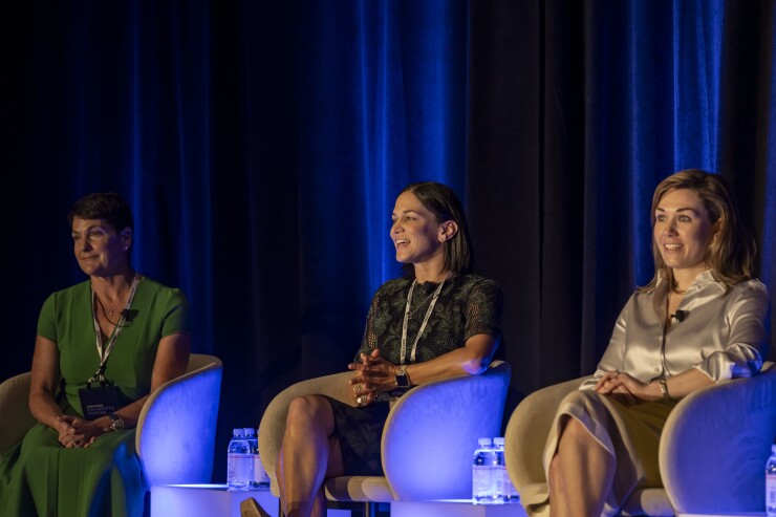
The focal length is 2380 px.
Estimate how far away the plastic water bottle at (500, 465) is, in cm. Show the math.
Endpoints: (495, 437), (512, 503)
True size ≈ 21.7 cm
Apparent size = √((512 − 495)² + (503 − 437)²) = 68 px
Distance from the camera = focal length × true size / apparent size = 2380 × 21.7 / 68 = 759.5 cm
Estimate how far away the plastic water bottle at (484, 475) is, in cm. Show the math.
Endpoints: (483, 438), (481, 504)
True size ≈ 20.7 cm
Apparent size = √((483 − 481)² + (504 − 438)²) = 66 px
Distance from the camera = focal length × true size / apparent size = 2380 × 20.7 / 66 = 746.5 cm
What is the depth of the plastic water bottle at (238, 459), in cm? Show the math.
Endpoints: (240, 428), (240, 490)
True size ≈ 23.0 cm
Apparent size = 490 − 428 = 62 px
Distance from the camera = focal length × true size / apparent size = 2380 × 23.0 / 62 = 882.9 cm
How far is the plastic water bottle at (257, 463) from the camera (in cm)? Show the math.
Endpoints: (253, 428), (260, 489)
True size ≈ 22.6 cm
Apparent size = √((260 − 253)² + (489 − 428)²) = 61 px
Distance from the camera = focal length × true size / apparent size = 2380 × 22.6 / 61 = 881.8 cm
